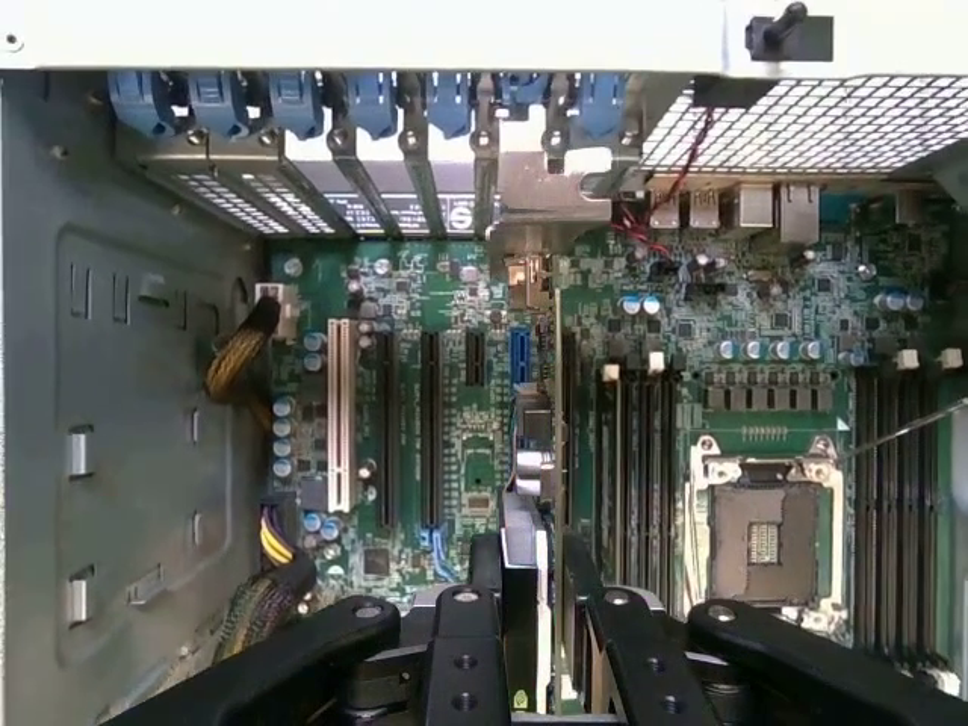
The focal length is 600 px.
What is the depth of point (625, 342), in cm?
27.6
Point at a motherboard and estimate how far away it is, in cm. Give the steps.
Position in the image: (731, 362)
Opposite edges: (273, 394), (898, 424)
Size in pixels = √((898 - 273)² + (424 - 394)²) = 626 px
Physical size ≈ 29.4 cm
Depth = focal length × physical size / size in pixels = 600 × 29.4 / 626 = 28.2 cm
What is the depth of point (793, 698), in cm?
8.7
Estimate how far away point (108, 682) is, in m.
0.17
